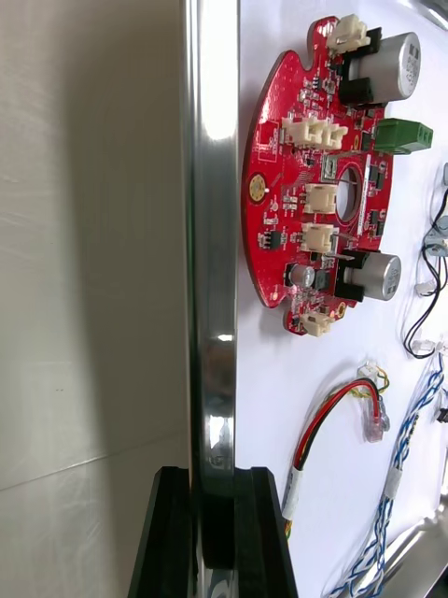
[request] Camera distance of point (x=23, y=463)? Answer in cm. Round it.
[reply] 12
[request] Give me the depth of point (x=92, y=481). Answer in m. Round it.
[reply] 0.13
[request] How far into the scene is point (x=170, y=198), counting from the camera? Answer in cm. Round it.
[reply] 12
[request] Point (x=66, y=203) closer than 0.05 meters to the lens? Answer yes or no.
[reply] no
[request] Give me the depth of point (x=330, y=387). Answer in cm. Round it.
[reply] 21
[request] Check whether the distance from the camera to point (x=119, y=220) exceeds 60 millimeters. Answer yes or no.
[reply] yes
